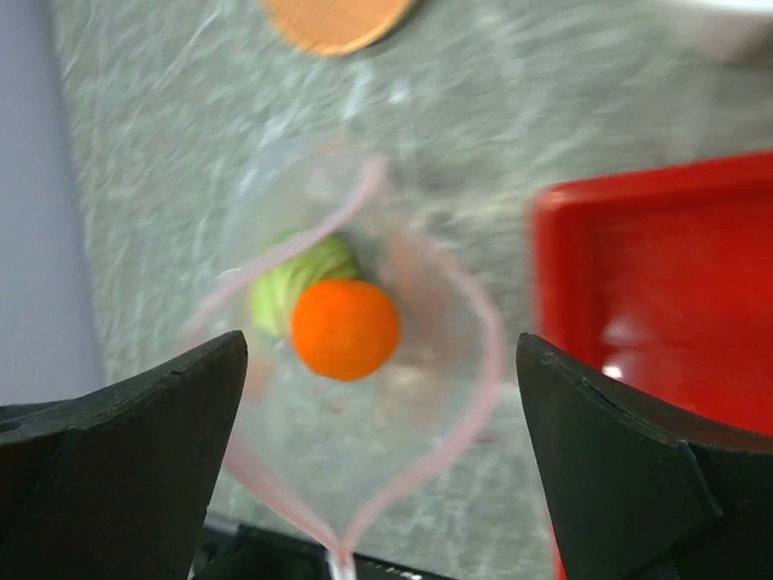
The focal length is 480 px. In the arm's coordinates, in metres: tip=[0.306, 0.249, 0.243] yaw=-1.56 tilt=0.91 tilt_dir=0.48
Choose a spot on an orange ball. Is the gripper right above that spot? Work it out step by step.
Orange ball: at (346, 329)
Going straight down, the gripper lands at: (551, 286)
Offset right in the picture ≈ -0.105 m
Offset up in the picture ≈ -0.024 m
Picture right, in the arm's axes = (cos(yaw), sin(yaw)) = (cos(-1.56), sin(-1.56)) = (0.011, -1.000)
Picture up, in the arm's axes = (-sin(yaw), cos(yaw)) = (1.000, 0.011)
Move = offset right · picture right + offset up · picture up = -0.105 · (0.011, -1.000) + (-0.024) · (1.000, 0.011) = (-0.025, 0.105) m
Target = tip + move = (0.306, 0.249) + (-0.025, 0.105) = (0.281, 0.354) m
Distance to move = √((-0.025)² + 0.105²) = 0.108 m
Lined up (within 0.02 m)? 0.108 ≥ 0.02, so no
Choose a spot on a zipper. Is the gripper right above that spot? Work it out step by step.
Zipper: at (493, 351)
Going straight down, the gripper lands at: (551, 286)
Offset right in the picture ≈ -0.043 m
Offset up in the picture ≈ -0.053 m
Picture right, in the arm's axes = (cos(yaw), sin(yaw)) = (cos(-1.56), sin(-1.56)) = (0.011, -1.000)
Picture up, in the arm's axes = (-sin(yaw), cos(yaw)) = (1.000, 0.011)
Move = offset right · picture right + offset up · picture up = -0.043 · (0.011, -1.000) + (-0.053) · (1.000, 0.011) = (-0.053, 0.042) m
Target = tip + move = (0.306, 0.249) + (-0.053, 0.042) = (0.253, 0.291) m
Distance to move = √((-0.053)² + 0.042²) = 0.068 m
Lined up (within 0.02 m)? 0.068 ≥ 0.02, so no
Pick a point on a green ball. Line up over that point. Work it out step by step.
Green ball: at (280, 290)
Going straight down, the gripper lands at: (551, 286)
Offset right in the picture ≈ -0.193 m
Offset up in the picture ≈ -0.006 m
Picture right, in the arm's axes = (cos(yaw), sin(yaw)) = (cos(-1.56), sin(-1.56)) = (0.011, -1.000)
Picture up, in the arm's axes = (-sin(yaw), cos(yaw)) = (1.000, 0.011)
Move = offset right · picture right + offset up · picture up = -0.193 · (0.011, -1.000) + (-0.006) · (1.000, 0.011) = (-0.008, 0.193) m
Target = tip + move = (0.306, 0.249) + (-0.008, 0.193) = (0.298, 0.442) m
Distance to move = √((-0.008)² + 0.193²) = 0.193 m
Lined up to begin with (within 0.02 m)? 0.193 ≥ 0.02, so no
